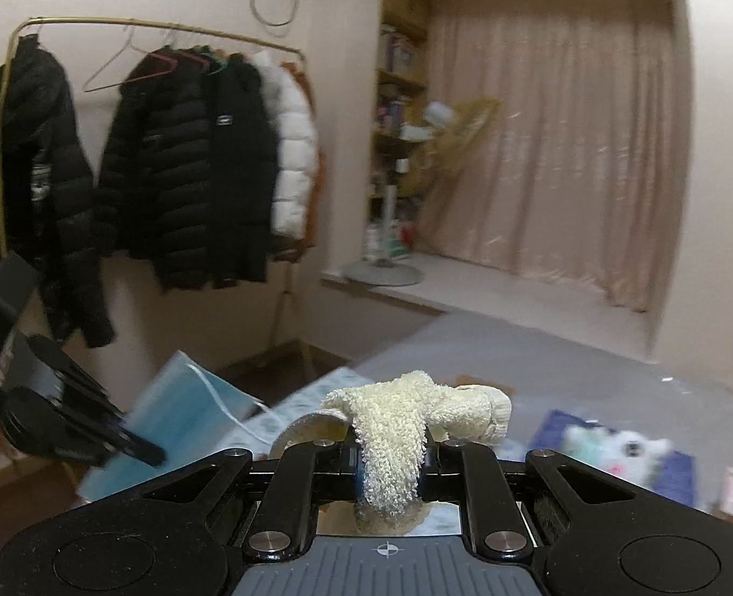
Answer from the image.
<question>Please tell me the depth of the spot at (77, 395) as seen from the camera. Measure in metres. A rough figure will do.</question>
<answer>0.25 m</answer>
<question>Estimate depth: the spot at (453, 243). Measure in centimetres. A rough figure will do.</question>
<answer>234 cm</answer>
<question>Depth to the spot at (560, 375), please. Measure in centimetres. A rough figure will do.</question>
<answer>102 cm</answer>
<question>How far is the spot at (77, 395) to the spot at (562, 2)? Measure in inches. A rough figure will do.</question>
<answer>99 in</answer>
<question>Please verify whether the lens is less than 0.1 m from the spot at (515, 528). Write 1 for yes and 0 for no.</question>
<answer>1</answer>
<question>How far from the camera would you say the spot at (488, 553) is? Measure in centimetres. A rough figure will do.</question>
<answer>5 cm</answer>
